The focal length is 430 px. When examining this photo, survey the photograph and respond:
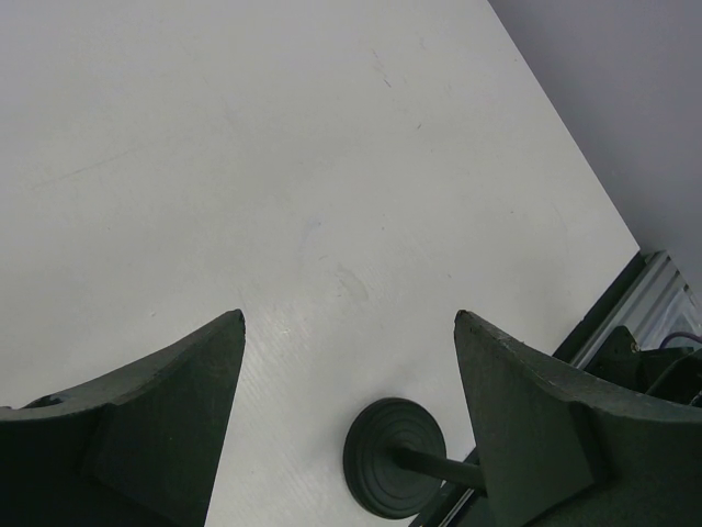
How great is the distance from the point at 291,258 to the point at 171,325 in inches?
5.06

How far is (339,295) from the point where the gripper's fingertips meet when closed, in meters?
0.299

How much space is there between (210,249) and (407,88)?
33.9 cm

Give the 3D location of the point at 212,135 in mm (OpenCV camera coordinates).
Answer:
(-142, -134, 428)

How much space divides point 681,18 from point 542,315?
44.2cm

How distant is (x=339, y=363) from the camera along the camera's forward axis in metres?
0.430

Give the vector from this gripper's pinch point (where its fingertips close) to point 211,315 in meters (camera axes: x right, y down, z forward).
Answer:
(-0.127, 0.024, 0.238)

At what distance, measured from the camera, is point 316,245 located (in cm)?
45.0

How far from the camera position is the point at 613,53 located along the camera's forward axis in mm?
645

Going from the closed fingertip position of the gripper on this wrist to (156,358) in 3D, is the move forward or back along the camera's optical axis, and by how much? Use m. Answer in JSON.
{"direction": "back", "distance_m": 0.050}

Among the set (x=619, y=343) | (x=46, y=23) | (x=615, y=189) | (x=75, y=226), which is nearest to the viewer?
(x=75, y=226)

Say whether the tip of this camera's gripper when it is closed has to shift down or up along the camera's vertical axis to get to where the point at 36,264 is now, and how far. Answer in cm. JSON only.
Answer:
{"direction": "up", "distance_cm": 2.2}

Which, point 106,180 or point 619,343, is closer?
point 106,180

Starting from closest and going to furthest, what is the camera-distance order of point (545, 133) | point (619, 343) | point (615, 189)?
point (619, 343) < point (545, 133) < point (615, 189)

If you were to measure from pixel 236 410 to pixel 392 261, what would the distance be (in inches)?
8.86

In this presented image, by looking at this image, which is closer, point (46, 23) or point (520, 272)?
point (46, 23)

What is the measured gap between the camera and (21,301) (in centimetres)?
32.9

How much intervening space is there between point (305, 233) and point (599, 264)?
46.9 centimetres

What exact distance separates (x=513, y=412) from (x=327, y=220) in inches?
15.05

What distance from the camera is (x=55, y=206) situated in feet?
1.161

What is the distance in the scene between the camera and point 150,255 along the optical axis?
1.238 ft

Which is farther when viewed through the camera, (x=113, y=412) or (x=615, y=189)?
(x=615, y=189)

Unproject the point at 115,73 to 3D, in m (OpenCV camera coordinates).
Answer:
(-0.225, -0.186, 0.401)

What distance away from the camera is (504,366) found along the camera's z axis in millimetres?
101

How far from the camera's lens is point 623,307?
646 millimetres

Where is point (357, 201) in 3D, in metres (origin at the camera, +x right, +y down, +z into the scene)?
(0.004, -0.077, 0.485)

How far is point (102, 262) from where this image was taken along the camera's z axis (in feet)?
1.178
